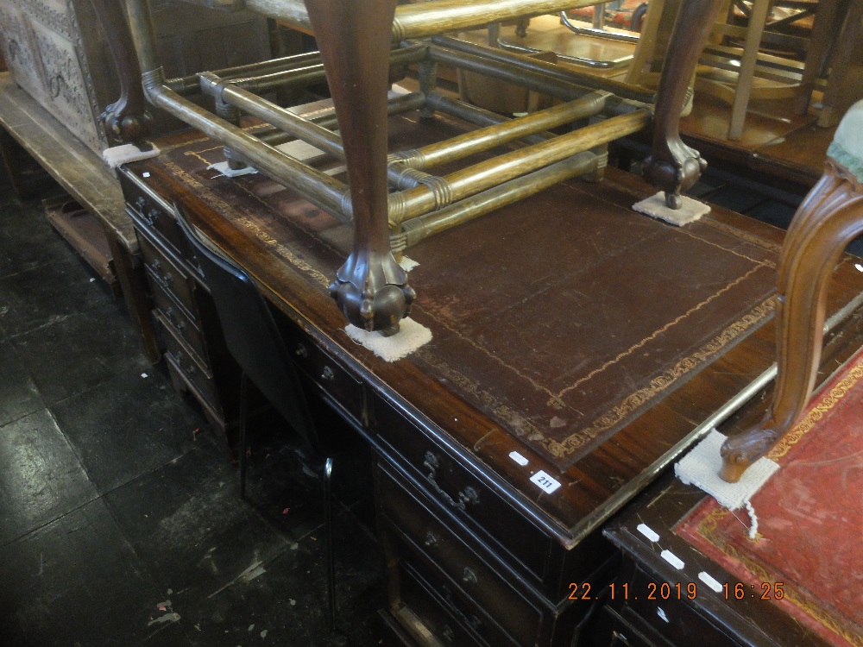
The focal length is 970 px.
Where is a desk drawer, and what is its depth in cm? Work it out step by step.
Position in the image: (467, 495)
Opposite edges: (375, 411), (544, 568)
Size in the image = √((544 - 375)² + (568 - 411)²) = 231 px
Real size ≈ 27.7 cm
Distance from the camera = focal length × real size / size in the image = 970 × 27.7 / 231 = 116.3 cm
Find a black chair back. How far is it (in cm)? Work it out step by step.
Position in the image: (252, 332)
Opposite edges: (178, 206), (321, 453)
Size in the image = √((321 - 178)² + (453 - 206)²) = 285 px
Real size ≈ 41.3 cm
Distance from the camera = focal length × real size / size in the image = 970 × 41.3 / 285 = 140.6 cm
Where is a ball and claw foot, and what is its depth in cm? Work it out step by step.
Position in the image: (374, 305)
Opposite edges: (330, 295), (410, 310)
Size in the image = √((410 - 330)² + (310 - 295)²) = 81 px
Real size ≈ 10.2 cm
Distance from the camera = focal length × real size / size in the image = 970 × 10.2 / 81 = 122.1 cm
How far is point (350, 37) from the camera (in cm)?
103.1
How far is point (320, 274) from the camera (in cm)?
140.4
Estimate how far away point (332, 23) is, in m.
1.030
